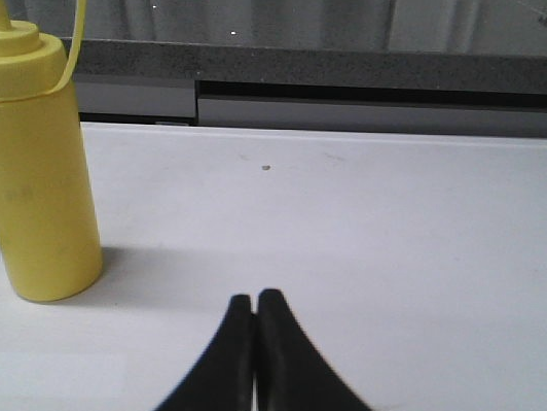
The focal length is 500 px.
(1) Need depth of pixel [235, 324] from the camera. Measure in centimeters. Reply in plain English.
Solution: From the lens, pixel [235, 324] is about 9.7 cm away.
(2) Pixel [255, 320] and pixel [22, 312]: which of them is farther from the lens? Reply in plain English.
Solution: Of the two, pixel [255, 320] and pixel [22, 312], the farther is pixel [22, 312].
(3) Please tell me the depth of pixel [460, 397] as seen from the camera. Measure in centimeters. Reply in plain English.
Solution: In this image, the depth of pixel [460, 397] is roughly 29.3 cm.
(4) depth from camera for pixel [246, 214]
Measure in centimeters. Reply in plain English.
Solution: The camera sees pixel [246, 214] at a depth of 43.5 cm.
(5) Depth estimate for pixel [64, 67], please. Measure in centimeters. Reply in plain English.
Solution: Measured from the camera, pixel [64, 67] is 27.4 cm away.
(6) Pixel [289, 110] is how far from pixel [22, 312]? Measure in centimeters. Reply in plain English.
Solution: Between pixel [22, 312] and pixel [289, 110], the distance is 35.8 cm.
(7) I want to know how far pixel [289, 110] is from the camera. Measure in centimeters. Reply in plain English.
Solution: The estimated depth of pixel [289, 110] from the camera is 58.0 cm.
